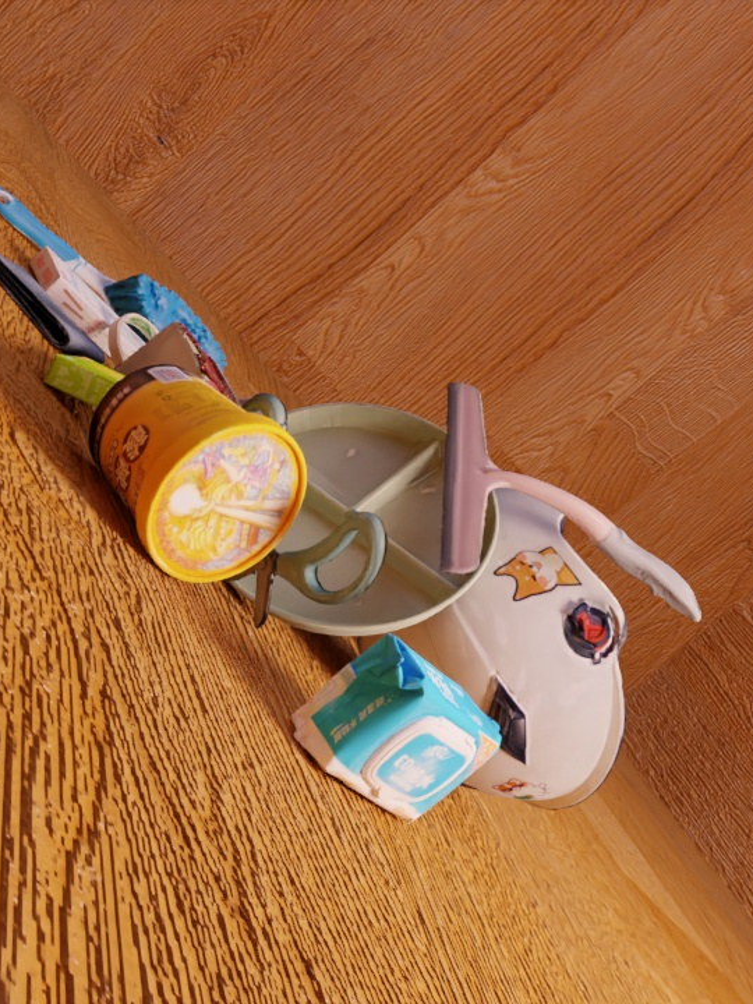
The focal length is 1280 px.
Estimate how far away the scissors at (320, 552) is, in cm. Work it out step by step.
Edges: (251, 396), (263, 625)
Real size parallel to the image plane ≈ 15.9 cm
Size in pixels = sqrt((263 - 251)^2 + (625 - 396)^2) = 229 px
Distance = focal length * real size / size in pixels = 1280 * 15.9 / 229 = 88.9 cm
